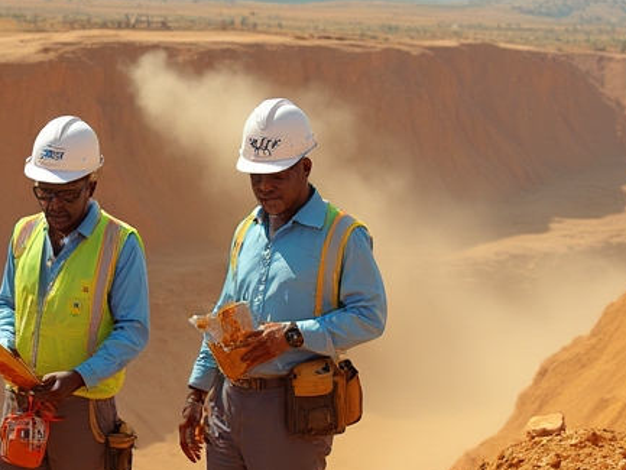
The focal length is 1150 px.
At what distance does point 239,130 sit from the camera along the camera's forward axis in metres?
26.8

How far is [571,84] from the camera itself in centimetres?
4599

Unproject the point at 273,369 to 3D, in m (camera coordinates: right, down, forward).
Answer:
(-0.14, 0.48, 4.06)

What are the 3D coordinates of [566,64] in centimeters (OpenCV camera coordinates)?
(970, -652, 4650)

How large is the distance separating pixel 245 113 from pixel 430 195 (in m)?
7.91

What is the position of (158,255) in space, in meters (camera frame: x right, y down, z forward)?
(-3.17, 0.41, 23.30)

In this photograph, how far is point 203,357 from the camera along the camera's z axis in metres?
4.33

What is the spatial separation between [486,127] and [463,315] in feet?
51.1

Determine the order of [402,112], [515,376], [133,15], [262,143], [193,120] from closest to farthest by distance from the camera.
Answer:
1. [262,143]
2. [515,376]
3. [193,120]
4. [402,112]
5. [133,15]

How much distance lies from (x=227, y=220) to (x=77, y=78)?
4.47 m

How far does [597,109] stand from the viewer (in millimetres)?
47137

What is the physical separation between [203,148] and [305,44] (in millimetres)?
7583

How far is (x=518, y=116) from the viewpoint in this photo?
41.4m

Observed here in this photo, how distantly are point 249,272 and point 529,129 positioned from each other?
125 feet

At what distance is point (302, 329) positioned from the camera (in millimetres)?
3949

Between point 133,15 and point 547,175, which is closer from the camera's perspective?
point 547,175

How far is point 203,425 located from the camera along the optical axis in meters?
4.38

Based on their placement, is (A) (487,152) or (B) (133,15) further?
(B) (133,15)

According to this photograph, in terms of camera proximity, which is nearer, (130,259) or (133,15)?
(130,259)

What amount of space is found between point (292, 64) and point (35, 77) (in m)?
8.88

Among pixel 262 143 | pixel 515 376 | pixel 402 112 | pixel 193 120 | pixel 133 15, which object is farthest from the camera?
pixel 133 15

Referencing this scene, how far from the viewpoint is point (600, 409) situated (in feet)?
37.5

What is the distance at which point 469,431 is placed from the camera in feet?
60.9
